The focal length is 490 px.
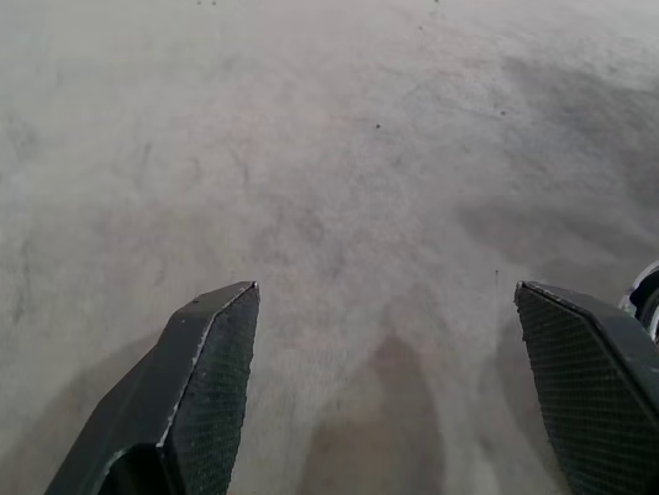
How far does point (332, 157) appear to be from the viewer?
16.8cm

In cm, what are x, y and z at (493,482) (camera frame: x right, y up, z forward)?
(3.6, -5.1, 10.3)

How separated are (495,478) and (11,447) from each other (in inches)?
3.85

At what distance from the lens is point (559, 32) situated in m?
0.29

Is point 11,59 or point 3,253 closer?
point 3,253

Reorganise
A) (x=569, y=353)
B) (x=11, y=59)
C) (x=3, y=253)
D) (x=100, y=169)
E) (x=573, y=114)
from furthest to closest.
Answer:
(x=573, y=114)
(x=11, y=59)
(x=100, y=169)
(x=3, y=253)
(x=569, y=353)

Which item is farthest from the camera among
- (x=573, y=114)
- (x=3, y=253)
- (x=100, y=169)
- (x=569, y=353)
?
(x=573, y=114)

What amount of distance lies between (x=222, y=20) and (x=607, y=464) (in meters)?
0.22

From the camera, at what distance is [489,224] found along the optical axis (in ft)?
0.52

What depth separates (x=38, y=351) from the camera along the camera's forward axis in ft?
0.35

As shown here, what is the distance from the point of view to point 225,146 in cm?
16.2

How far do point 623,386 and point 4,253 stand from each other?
5.25 inches

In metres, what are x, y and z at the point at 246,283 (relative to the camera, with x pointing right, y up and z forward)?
(-0.019, -0.008, 0.114)

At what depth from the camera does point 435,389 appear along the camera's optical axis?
11.5cm

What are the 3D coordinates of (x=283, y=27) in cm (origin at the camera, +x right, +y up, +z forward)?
(-2.1, 10.1, 22.5)

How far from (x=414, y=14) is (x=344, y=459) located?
24.0cm

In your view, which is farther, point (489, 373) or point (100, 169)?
point (100, 169)

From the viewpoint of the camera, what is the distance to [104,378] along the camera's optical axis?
10.4 cm

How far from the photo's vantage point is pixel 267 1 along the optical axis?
0.24 m

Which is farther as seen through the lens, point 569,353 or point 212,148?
point 212,148

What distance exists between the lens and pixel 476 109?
20.7 centimetres

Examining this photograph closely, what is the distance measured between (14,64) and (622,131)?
0.25 m

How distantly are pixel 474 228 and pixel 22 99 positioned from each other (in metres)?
0.15
